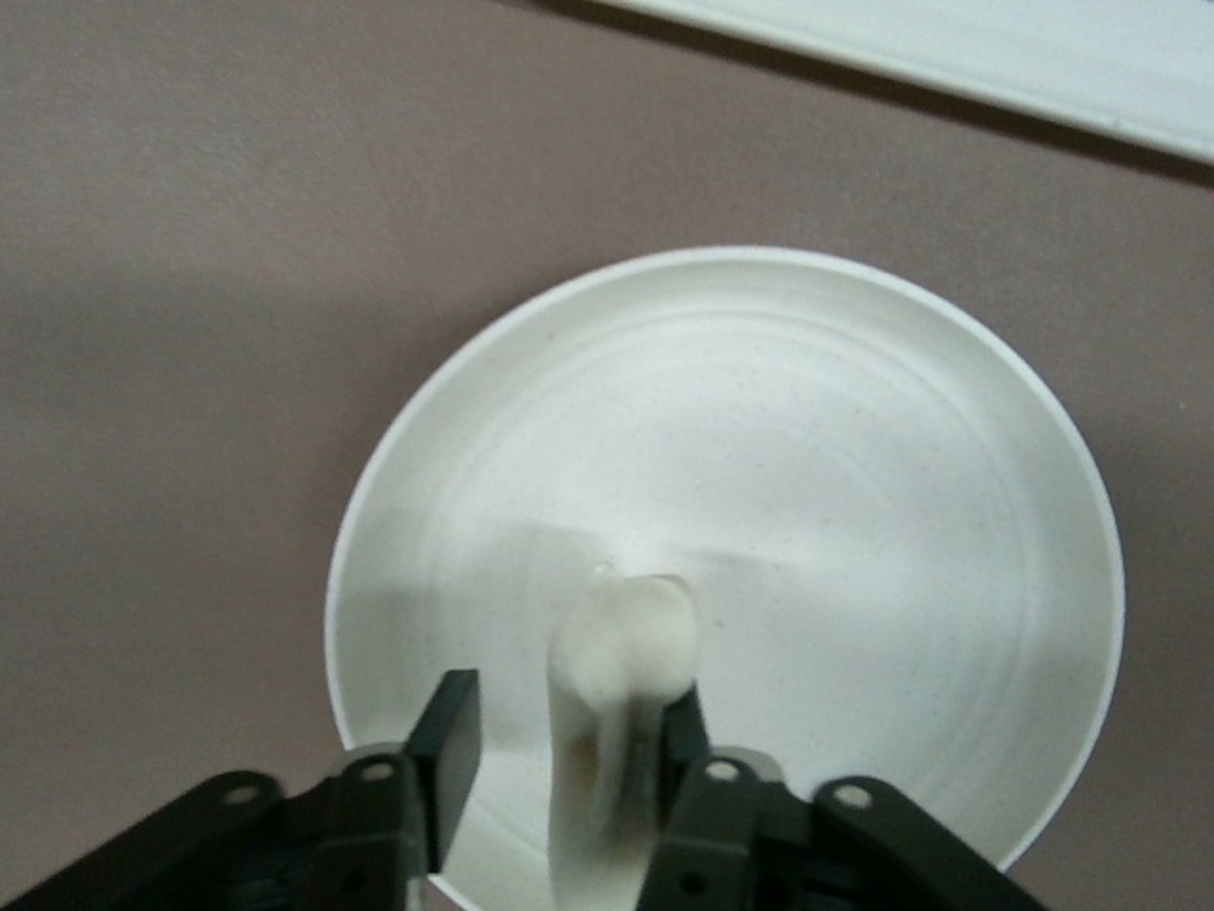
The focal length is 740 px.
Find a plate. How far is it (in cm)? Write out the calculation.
Position in the image: (782, 427)
Edge pixels: (327, 607), (1117, 532)
Span in the image = √((1117 − 327)² + (607 − 532)²) = 794 px
Physical span ≈ 19.2 cm
Depth = focal length × physical span ÷ span in the image = 740 × 19.2 ÷ 794 = 17.9 cm
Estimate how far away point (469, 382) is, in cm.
17.2
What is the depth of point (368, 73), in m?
0.172
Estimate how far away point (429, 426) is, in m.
0.172
